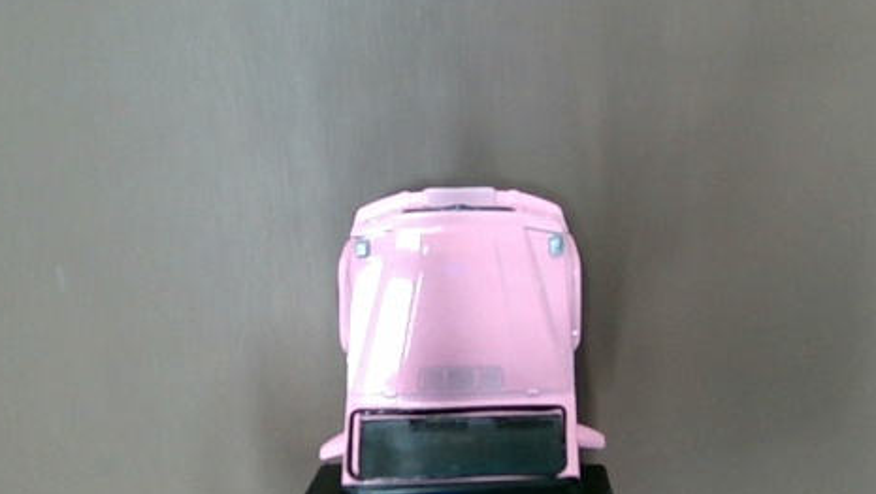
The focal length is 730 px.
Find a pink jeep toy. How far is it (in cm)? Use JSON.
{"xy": [456, 278], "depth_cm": 14.3}
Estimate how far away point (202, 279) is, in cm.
17.2
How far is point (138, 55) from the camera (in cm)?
16.6
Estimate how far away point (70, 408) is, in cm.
17.4
